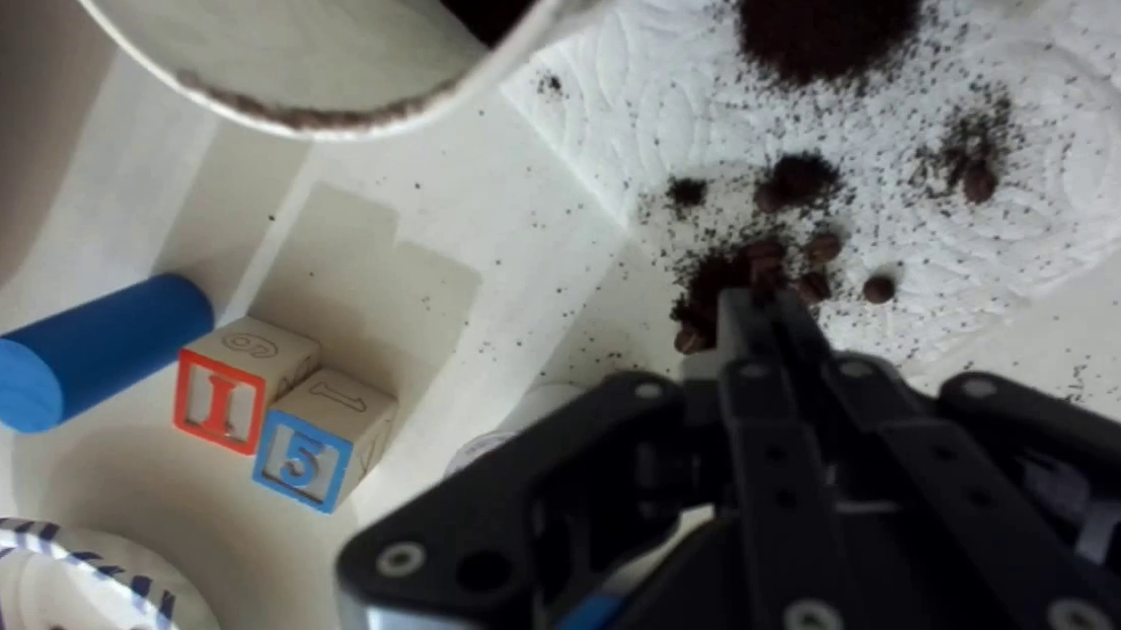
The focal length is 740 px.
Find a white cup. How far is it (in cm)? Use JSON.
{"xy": [273, 21], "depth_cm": 13.3}
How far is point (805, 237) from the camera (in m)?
0.216
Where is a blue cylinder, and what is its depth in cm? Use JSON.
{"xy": [101, 346], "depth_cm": 21.9}
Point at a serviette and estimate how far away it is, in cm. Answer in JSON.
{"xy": [1105, 144], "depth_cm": 19.5}
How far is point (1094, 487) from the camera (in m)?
0.103
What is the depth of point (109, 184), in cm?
25.2
